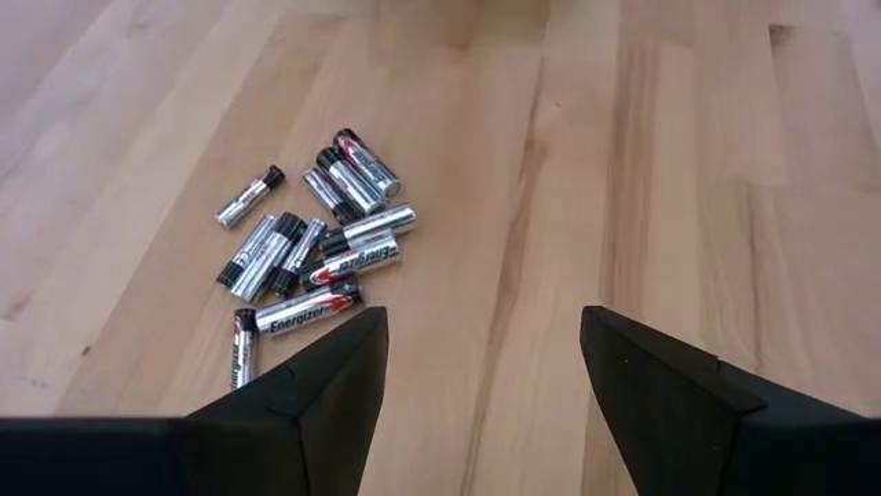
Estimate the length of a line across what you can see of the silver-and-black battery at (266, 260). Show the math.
Physical size ≈ 4.8 cm
Endpoints: (241, 298), (296, 217)
Size in the image = √((296 − 241)² + (298 − 217)²) = 98 px
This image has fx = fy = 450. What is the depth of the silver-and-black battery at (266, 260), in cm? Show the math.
Depth = focal length × physical size ÷ size in the image = 450 × 4.8 ÷ 98 = 22.0 cm
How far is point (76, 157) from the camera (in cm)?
27.0
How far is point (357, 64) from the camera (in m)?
0.296
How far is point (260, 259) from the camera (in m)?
0.221
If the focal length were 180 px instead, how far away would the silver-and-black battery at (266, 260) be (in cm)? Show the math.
Depth = focal length × physical size ÷ size in the image = 180 × 4.8 ÷ 98 = 8.8 cm
